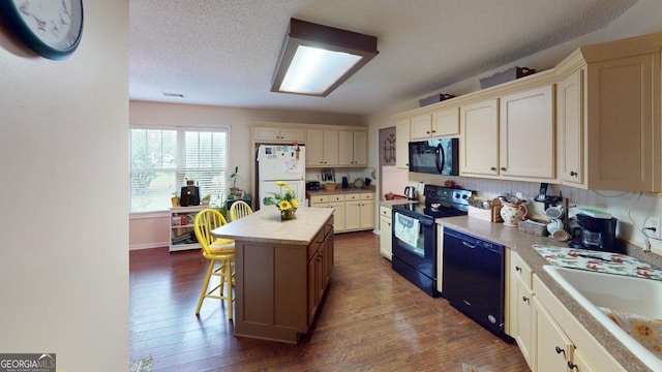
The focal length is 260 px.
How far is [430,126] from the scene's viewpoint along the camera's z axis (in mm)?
3232

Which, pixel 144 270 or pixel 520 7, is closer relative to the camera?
pixel 520 7

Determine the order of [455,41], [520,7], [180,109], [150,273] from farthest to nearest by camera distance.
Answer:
[180,109] → [150,273] → [455,41] → [520,7]

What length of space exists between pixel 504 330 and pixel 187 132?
5.15 metres

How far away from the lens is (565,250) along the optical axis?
68.0 inches

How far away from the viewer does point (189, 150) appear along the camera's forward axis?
4.63 m

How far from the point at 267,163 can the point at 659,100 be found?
428 centimetres

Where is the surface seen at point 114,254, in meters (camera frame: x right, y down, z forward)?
(-0.87, 0.28, 1.03)

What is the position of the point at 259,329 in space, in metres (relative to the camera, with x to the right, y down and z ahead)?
(-0.59, 1.18, 2.11)

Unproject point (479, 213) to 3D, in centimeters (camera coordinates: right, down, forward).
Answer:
(155, 29, 267)

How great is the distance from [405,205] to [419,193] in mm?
543

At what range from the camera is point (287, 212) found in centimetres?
262

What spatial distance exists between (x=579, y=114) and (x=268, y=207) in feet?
10.8

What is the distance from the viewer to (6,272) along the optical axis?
0.56 meters

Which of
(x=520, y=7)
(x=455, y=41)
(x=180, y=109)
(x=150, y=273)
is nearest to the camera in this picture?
(x=520, y=7)

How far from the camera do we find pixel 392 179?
4910mm

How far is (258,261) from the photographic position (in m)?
2.07

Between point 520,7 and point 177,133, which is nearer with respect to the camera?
point 520,7

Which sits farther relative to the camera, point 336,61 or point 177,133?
point 177,133

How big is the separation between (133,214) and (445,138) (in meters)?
4.93

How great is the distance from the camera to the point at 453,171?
9.57 ft

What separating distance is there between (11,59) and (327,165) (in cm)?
477

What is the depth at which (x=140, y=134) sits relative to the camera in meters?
4.34
